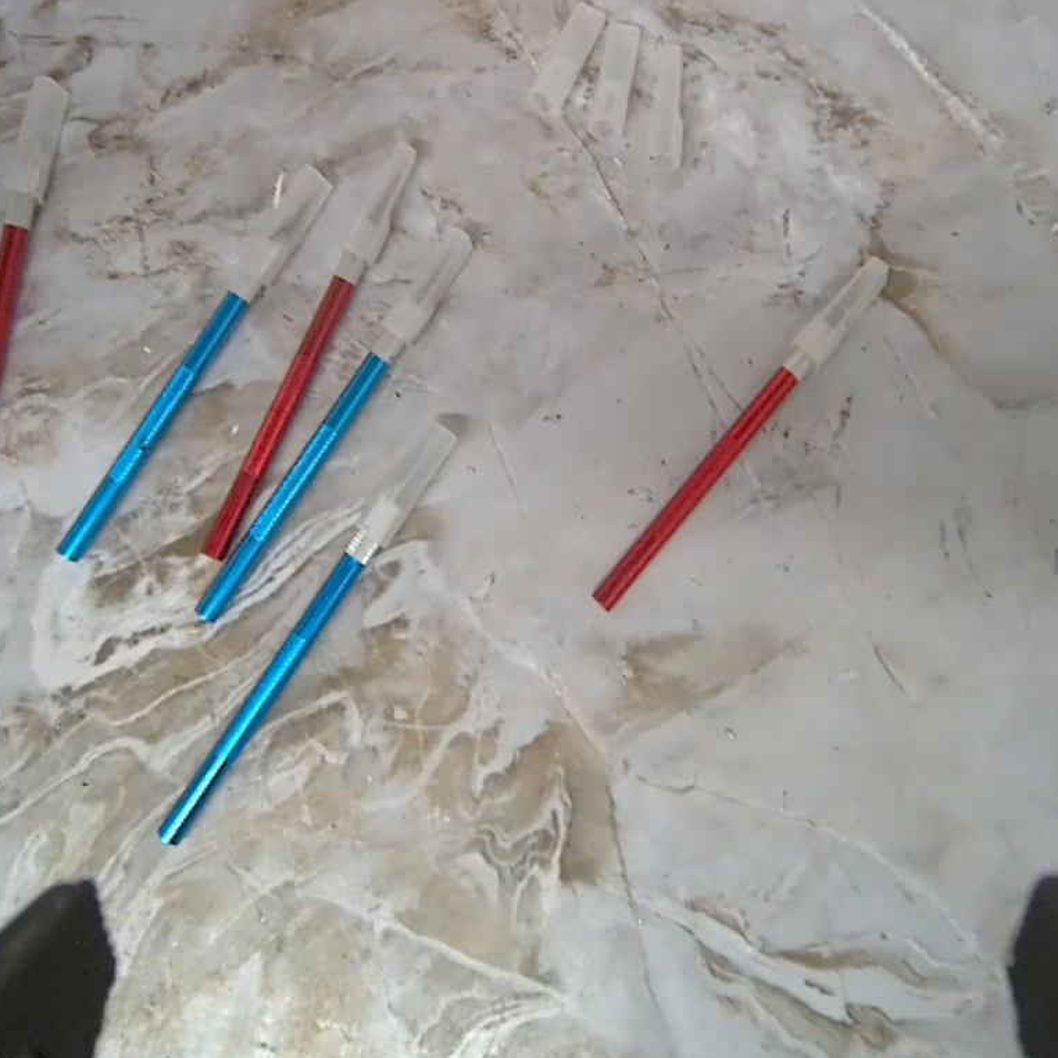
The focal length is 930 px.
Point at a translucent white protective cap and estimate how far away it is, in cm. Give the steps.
Position in the image: (411, 474)
Endpoints: (357, 560), (443, 426)
Apparent size = sqrt((443 - 357)^2 + (560 - 426)^2) = 159 px
True size ≈ 4.8 cm
Distance from the camera = focal length * true size / apparent size = 930 * 4.8 / 159 = 28.1 cm
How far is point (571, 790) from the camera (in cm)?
28.8
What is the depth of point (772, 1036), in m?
0.275
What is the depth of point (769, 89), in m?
0.336
